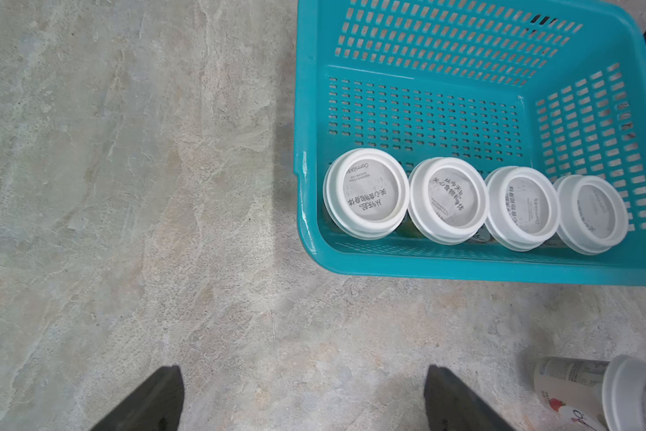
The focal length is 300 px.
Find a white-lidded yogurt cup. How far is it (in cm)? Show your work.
Location: (365, 182)
Opposite edges: (366, 148), (366, 239)
Span in pixels = 239 - 148 = 91 px
Physical span ≈ 6.9 cm
Depth = focal length * physical span / span in pixels = 300 * 6.9 / 91 = 22.7 cm
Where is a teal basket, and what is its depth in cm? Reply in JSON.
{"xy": [489, 70], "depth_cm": 34.9}
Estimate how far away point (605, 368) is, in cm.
24.7
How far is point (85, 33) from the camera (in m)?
0.299
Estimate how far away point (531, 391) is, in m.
0.305
